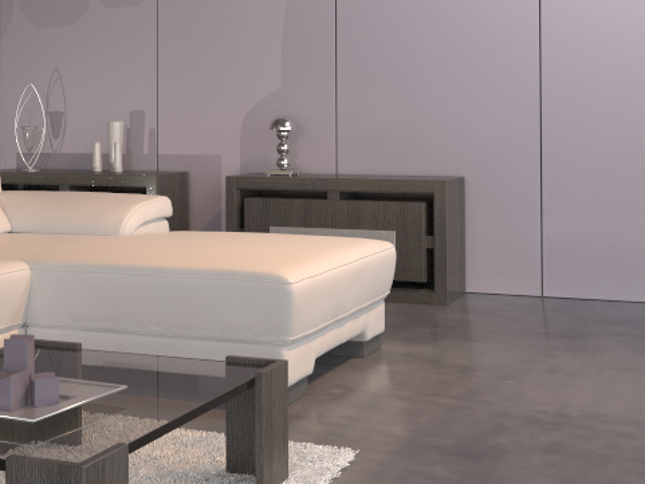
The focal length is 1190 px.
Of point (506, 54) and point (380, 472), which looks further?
point (506, 54)

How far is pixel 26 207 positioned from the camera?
177 inches

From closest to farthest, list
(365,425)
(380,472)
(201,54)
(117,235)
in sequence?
(380,472), (365,425), (117,235), (201,54)

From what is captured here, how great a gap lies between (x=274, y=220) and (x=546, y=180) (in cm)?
127

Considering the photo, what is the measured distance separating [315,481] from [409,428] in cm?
58

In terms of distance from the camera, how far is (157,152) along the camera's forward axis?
6250mm

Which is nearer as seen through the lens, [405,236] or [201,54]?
[405,236]

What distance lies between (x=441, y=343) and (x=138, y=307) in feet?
4.41

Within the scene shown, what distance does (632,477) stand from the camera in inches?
114

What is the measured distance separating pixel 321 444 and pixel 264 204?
8.40 feet

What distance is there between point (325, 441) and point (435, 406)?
498 mm

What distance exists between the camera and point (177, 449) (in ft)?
9.92

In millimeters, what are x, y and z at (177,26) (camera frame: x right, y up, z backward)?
(-758, 1128, -6124)

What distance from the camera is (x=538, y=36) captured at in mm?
5513

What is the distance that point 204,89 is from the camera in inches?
241

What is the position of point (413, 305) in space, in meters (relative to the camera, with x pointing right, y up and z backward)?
(0.40, -0.27, -5.39)

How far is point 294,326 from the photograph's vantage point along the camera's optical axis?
3471mm

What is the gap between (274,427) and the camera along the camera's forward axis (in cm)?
273

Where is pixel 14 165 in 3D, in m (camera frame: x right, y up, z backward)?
(-1.72, 0.42, -6.55)

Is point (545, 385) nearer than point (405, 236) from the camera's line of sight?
Yes

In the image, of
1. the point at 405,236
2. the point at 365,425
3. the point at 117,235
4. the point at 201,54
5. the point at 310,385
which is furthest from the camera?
the point at 201,54

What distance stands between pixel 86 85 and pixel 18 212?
2.00 meters

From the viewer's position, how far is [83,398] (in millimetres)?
2379
